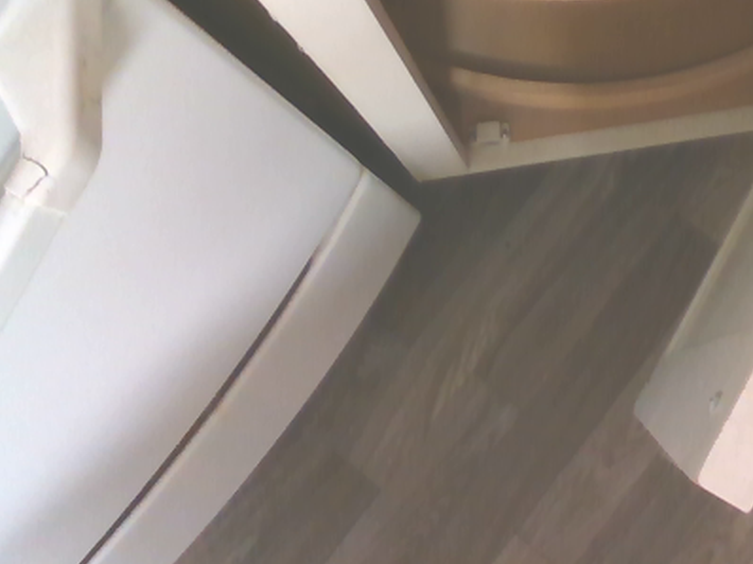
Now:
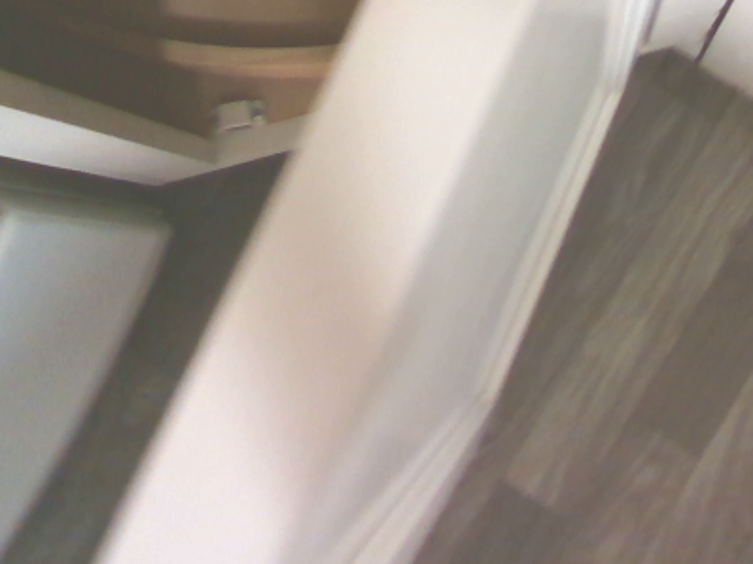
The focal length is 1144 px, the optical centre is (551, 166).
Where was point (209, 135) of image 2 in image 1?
[468, 145]
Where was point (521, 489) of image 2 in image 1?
[674, 465]
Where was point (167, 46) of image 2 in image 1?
[454, 71]
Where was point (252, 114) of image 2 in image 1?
[501, 133]
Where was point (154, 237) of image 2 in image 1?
[418, 220]
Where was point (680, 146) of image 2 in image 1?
out of view
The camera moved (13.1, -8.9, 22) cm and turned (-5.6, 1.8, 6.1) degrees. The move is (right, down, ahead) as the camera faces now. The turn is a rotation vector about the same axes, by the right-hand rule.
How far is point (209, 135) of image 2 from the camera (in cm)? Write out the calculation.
Same point in image 1: (468, 145)
Lens distortion: small
Corrected for the turn = (468, 145) rotated by (5.6, -1.8, -6.1) degrees = (423, 44)
Disparity in x = 423 - 209 = 214 px
Pixels from centre = 423 - 551 = -128 px
Depth = (focal length * move right - pixels from centre * move ahead) / disparity = (1144 * 13.1 - (-128) * 22) / 214 = (14986.4 - (-2816)) / 214 = 17802.4 / 214 = 83.2 cm
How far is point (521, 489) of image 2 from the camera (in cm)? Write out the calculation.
Same point in image 1: (674, 465)
Lens distortion: small
Corrected for the turn = (674, 465) rotated by (5.6, -1.8, -6.1) degrees = (660, 335)
Disparity in y = 335 - 489 = -154 px
Pixels from centre = 335 - 166 = 169 px
Depth = (focal length * move down - pixels from centre * move ahead) / disparity = (1144 * (-8.9) - 169 * 22) / (-154) = (-10181.6 - 3718) / (-154) = -13899.6 / (-154) = 90.3 cm
